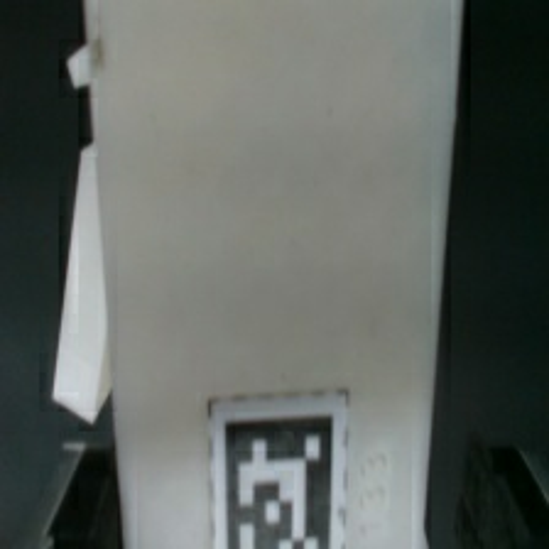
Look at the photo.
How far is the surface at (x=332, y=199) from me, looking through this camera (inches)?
approximately 2.5 inches
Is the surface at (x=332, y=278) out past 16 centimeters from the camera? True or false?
false
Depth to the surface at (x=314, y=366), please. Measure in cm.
approximately 6.9 centimeters
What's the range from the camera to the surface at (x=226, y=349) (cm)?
approximately 6.7 centimeters
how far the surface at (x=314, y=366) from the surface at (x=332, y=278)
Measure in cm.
approximately 1.0 centimeters
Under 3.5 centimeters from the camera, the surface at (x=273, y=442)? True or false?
false
